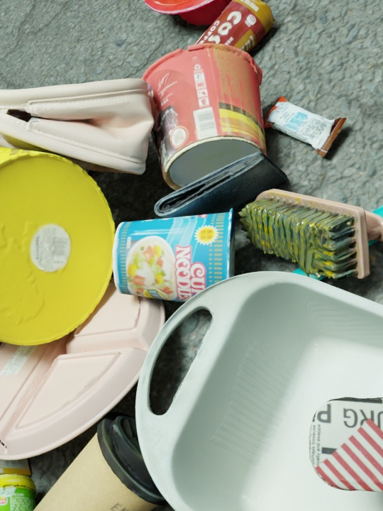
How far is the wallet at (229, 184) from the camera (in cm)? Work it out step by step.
Endpoints: (158, 217), (271, 161)
True size ≈ 12.7 cm
Apparent size = √((271 − 158)² + (217 − 161)²) = 126 px
Focal length ≈ 650 px
Depth = focal length × true size / apparent size = 650 × 12.7 / 126 = 65.5 cm
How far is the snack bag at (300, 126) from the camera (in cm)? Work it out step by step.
Endpoints: (272, 105), (335, 139)
True size ≈ 7.6 cm
Apparent size = √((335 − 272)² + (139 − 105)²) = 72 px
Depth = focal length × true size / apparent size = 650 × 7.6 / 72 = 68.6 cm
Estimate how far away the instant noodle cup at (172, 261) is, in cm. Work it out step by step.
Endpoints: (112, 256), (233, 256)
True size ≈ 11.5 cm
Apparent size = 233 − 112 = 121 px
Depth = focal length × true size / apparent size = 650 × 11.5 / 121 = 61.8 cm
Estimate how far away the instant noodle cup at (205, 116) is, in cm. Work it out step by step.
Endpoints: (195, 44), (220, 167)
True size ≈ 13.4 cm
Apparent size = √((220 − 195)² + (167 − 44)²) = 126 px
Depth = focal length × true size / apparent size = 650 × 13.4 / 126 = 69.1 cm
